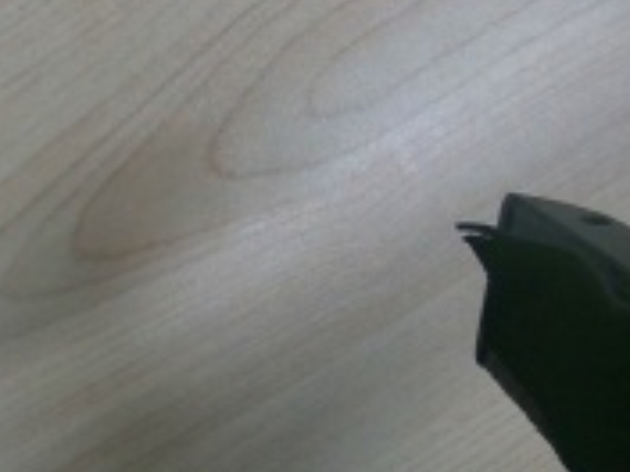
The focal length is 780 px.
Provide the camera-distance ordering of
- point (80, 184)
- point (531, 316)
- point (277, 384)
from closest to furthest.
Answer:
1. point (531, 316)
2. point (80, 184)
3. point (277, 384)

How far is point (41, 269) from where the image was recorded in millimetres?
140

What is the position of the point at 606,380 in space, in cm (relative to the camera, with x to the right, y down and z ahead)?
(3.0, 1.5, 9.0)

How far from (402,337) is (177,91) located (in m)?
0.070

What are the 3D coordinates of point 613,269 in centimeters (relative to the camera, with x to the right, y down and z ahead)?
(3.1, 0.4, 9.1)

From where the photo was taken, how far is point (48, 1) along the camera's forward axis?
0.133m

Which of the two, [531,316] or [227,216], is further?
[227,216]

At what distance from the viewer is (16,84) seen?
13.3 cm

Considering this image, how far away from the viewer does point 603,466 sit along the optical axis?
0.091 m

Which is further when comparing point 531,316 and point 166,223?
point 166,223

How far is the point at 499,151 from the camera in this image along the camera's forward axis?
0.171 meters

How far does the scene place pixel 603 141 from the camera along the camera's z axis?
0.180 metres

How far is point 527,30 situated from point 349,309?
0.217 ft

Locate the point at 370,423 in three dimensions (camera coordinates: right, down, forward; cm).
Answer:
(1.1, 4.0, 17.1)

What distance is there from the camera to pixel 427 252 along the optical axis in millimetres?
169

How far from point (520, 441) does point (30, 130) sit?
0.126m

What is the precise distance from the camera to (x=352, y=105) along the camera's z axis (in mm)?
158

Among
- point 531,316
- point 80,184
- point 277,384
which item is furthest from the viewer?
point 277,384

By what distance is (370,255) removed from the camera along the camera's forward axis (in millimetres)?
164

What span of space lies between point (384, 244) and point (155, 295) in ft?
0.158

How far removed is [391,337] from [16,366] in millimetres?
78

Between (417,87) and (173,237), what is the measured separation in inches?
2.23

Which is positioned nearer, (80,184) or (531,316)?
(531,316)
